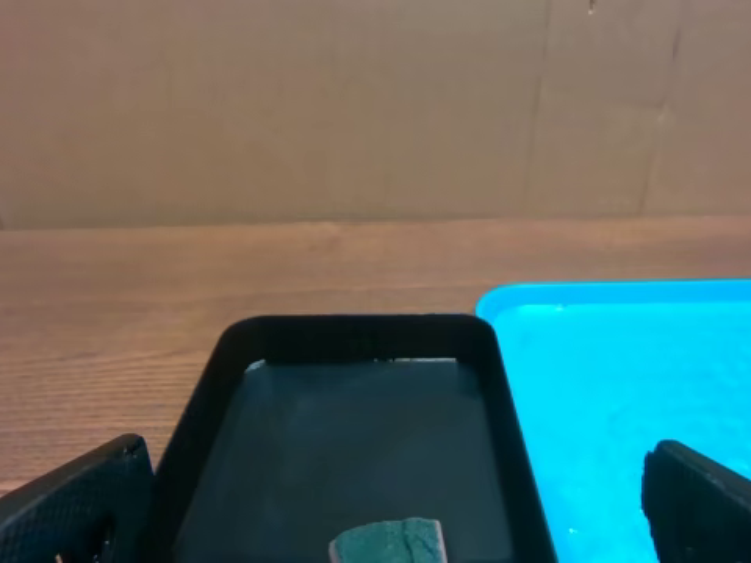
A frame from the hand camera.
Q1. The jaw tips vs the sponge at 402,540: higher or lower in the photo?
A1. Higher

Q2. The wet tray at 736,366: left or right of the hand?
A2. Right

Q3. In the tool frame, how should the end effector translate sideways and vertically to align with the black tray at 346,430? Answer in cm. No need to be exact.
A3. Left by 3 centimeters, down by 15 centimeters

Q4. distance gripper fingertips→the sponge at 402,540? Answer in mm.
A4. ~157 millimeters

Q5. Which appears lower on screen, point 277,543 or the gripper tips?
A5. Point 277,543

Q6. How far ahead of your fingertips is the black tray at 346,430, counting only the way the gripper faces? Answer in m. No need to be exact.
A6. ~0.17 meters

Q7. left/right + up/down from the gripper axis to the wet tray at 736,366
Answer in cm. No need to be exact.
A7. Right by 25 centimeters, down by 14 centimeters

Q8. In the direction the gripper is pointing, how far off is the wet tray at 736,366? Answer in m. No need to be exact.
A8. ~0.23 meters

